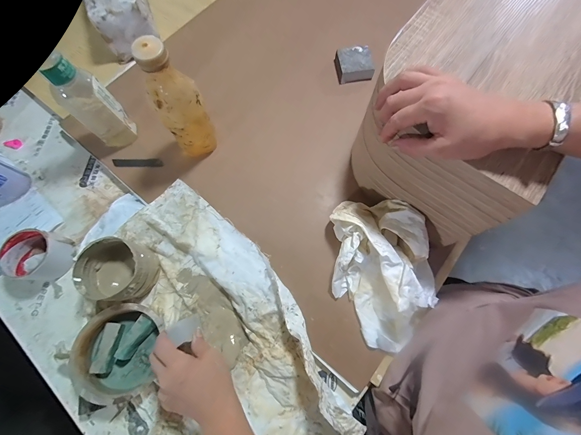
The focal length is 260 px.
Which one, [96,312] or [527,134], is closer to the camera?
[527,134]

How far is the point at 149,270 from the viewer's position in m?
0.411

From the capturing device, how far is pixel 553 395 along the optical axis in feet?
0.576

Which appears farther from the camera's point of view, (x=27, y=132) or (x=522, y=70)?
(x=27, y=132)

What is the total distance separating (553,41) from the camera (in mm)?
332

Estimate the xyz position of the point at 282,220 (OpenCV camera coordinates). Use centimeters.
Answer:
(-1.4, 0.5, 47.1)

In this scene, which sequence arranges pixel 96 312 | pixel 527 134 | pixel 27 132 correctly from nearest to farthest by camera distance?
pixel 527 134, pixel 96 312, pixel 27 132

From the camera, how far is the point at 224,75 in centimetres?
54.7

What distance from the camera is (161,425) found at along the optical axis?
1.217 feet

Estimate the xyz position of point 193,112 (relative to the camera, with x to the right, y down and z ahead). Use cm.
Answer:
(-15.0, -16.3, 40.7)

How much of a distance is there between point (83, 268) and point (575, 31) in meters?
0.752

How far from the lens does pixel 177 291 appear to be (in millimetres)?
435

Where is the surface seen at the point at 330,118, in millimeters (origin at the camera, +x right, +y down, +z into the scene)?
(79, -200, 526)

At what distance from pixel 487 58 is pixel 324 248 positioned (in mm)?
334

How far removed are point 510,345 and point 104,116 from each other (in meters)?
0.622

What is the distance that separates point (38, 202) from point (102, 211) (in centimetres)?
12.5

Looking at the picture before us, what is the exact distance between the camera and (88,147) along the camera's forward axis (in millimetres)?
515

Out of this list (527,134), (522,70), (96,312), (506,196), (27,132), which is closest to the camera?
(527,134)

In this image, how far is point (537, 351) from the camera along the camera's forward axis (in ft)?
0.674

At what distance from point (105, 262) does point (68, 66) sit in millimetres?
293

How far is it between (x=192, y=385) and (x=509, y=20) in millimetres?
611

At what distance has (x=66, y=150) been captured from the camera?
0.538 m
